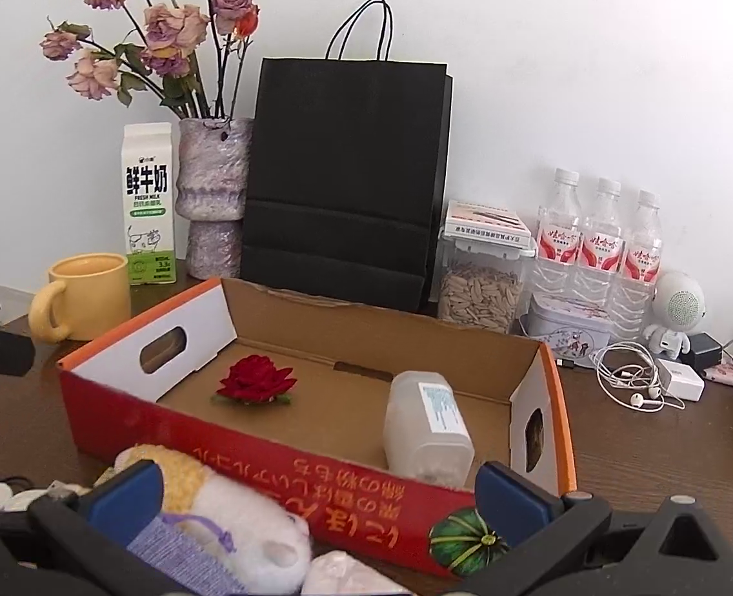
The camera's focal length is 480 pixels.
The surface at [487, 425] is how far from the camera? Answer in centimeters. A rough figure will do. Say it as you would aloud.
forty centimetres

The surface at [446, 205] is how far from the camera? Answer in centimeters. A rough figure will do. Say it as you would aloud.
sixty-six centimetres

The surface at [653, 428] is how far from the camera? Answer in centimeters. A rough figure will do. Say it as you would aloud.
forty-two centimetres

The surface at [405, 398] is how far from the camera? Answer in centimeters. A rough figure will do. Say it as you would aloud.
thirty-one centimetres

